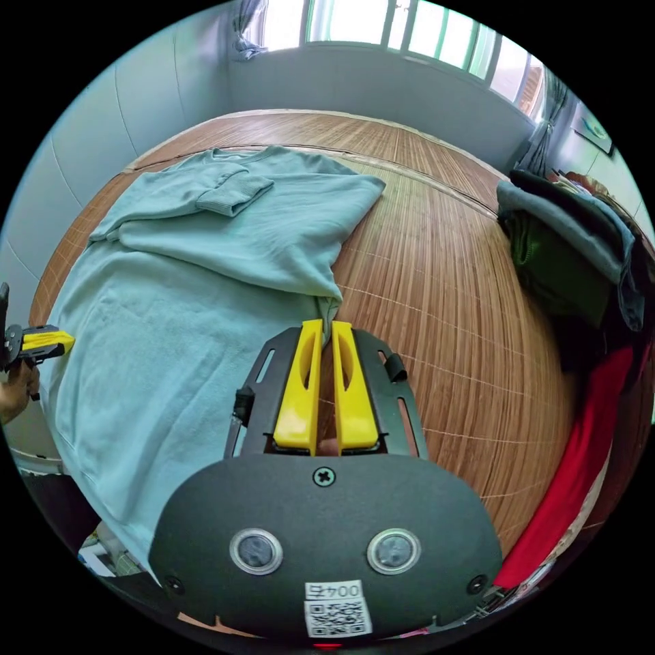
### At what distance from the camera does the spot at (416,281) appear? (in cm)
Around 19.8 cm.

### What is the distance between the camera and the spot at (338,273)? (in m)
Depth: 0.195 m.

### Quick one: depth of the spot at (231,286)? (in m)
Close to 0.174 m.

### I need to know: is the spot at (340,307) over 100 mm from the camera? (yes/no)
yes

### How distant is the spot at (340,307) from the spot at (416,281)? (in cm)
My estimate is 9.7 cm.

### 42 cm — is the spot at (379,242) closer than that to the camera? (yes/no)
yes

